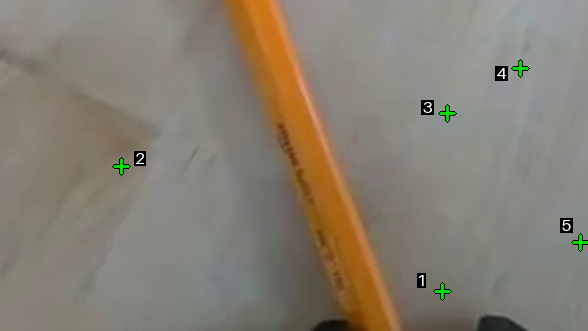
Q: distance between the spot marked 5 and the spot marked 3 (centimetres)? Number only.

2.9

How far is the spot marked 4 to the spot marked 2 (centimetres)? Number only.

6.5

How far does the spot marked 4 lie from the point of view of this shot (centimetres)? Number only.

11.1

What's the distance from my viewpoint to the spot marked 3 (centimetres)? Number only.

11.0

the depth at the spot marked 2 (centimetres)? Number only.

11.3

